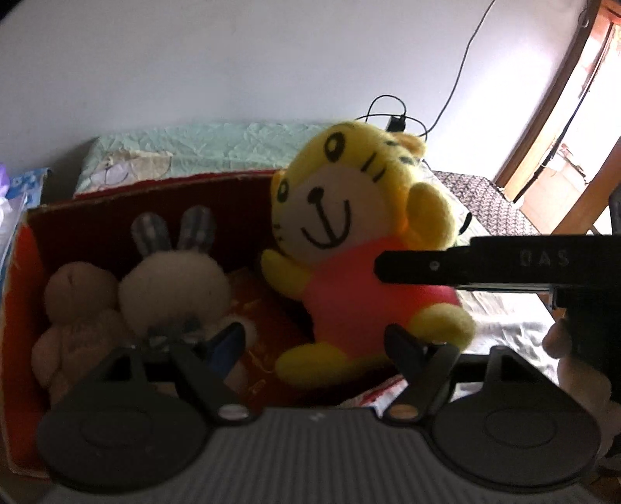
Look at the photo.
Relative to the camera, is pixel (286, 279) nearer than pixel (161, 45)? yes
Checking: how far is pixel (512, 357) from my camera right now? 8.0 cm
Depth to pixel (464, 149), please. 100.5 cm
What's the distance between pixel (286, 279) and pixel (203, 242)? 8.8 cm
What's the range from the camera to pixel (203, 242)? 22.2 cm
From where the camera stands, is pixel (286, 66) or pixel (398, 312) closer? pixel (398, 312)
